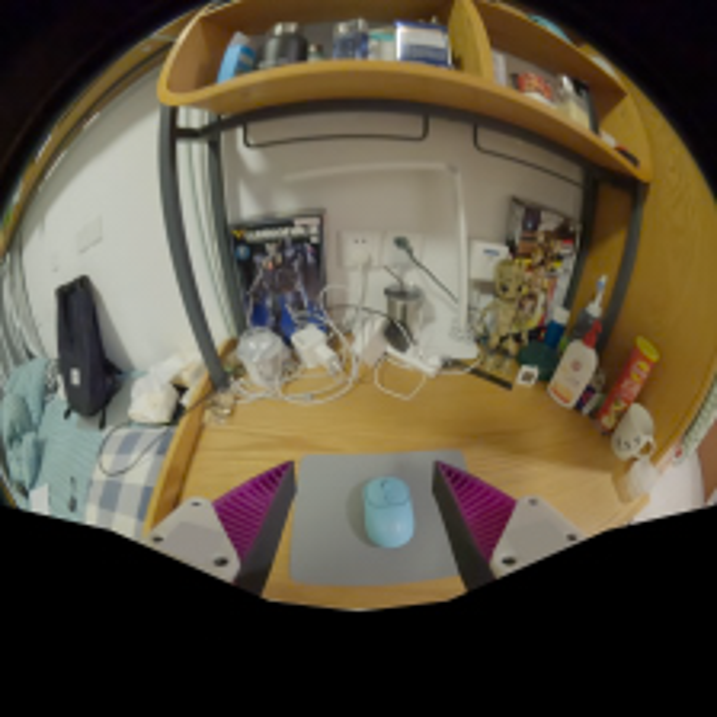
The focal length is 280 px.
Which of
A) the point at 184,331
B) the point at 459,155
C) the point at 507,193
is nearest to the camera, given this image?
the point at 459,155

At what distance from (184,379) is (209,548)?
72.4cm

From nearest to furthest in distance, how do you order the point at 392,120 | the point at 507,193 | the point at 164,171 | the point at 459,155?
the point at 164,171 → the point at 392,120 → the point at 459,155 → the point at 507,193

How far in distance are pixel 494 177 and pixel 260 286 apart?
575 millimetres

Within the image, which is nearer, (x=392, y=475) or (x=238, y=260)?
(x=392, y=475)

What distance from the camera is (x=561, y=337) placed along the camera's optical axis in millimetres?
600

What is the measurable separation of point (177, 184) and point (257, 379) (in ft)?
1.335

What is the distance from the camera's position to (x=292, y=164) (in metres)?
0.468

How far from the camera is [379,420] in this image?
0.487 m

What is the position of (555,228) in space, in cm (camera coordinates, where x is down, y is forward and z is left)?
(-29.1, 46.3, -44.4)

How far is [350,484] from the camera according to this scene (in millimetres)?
388

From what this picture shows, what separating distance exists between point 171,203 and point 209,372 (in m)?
0.339

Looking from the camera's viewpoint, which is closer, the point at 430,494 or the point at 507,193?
the point at 430,494

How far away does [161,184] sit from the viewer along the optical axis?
280 mm

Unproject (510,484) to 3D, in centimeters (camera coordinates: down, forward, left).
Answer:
(20.4, 36.7, -24.3)

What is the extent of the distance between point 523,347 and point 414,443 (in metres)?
0.381

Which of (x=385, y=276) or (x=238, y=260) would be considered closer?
(x=238, y=260)

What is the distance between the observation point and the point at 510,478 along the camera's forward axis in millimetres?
377

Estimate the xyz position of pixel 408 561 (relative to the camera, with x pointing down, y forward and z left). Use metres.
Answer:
(0.268, 0.290, -0.064)

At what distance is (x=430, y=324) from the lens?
0.689 metres

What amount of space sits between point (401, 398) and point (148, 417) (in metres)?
0.624

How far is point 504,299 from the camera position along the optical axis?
0.545 m

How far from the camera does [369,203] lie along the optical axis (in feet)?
1.731
